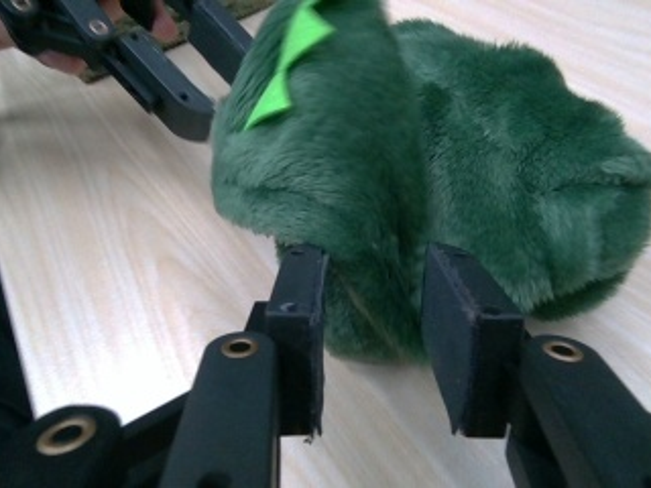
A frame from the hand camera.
Query: At what distance from the camera does the plush toy at (468, 153) appear? Report lengths in centimetres.
Result: 13.2 cm.
Query: Is pixel (645, 200) out past 20 cm from the camera?
Result: No.
Query: How far away does pixel (98, 232) sit from the point where this was shot? Report lengths in centimetres.
Result: 22.7 cm.
Query: Could you check if pixel (66, 369) is closer to the camera than 40 cm?
Result: Yes.
Query: How far into the scene is pixel (200, 94), counting from the camera? Report lengths in centimetres.
Result: 16.1 cm.
Query: Depth estimate for pixel (3, 242), please. Report lengths in centimetres.
Result: 23.2 cm.
Query: What's the camera's distance to pixel (322, 55)? Report lengths in centimetres.
Result: 9.8 cm.
